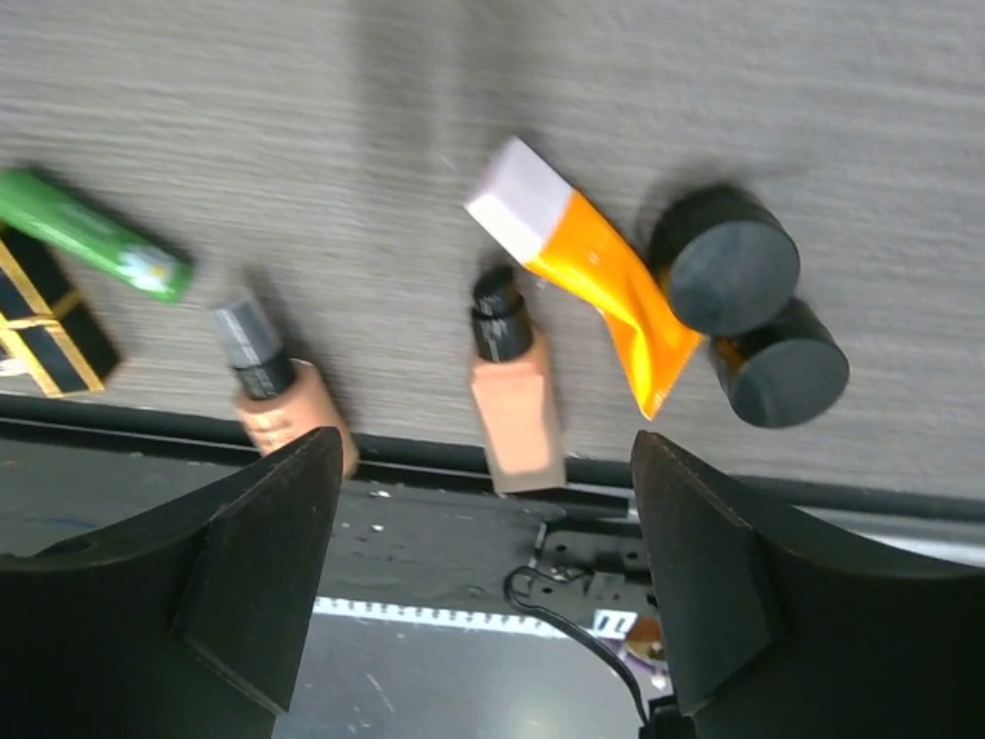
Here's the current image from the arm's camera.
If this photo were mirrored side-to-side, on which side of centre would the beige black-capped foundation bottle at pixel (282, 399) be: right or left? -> Right
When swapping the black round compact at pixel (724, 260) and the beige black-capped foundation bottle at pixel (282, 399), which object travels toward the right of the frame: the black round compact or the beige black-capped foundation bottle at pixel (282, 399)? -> The beige black-capped foundation bottle
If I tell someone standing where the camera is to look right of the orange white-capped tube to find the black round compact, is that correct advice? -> Yes
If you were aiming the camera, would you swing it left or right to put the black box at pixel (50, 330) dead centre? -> Left
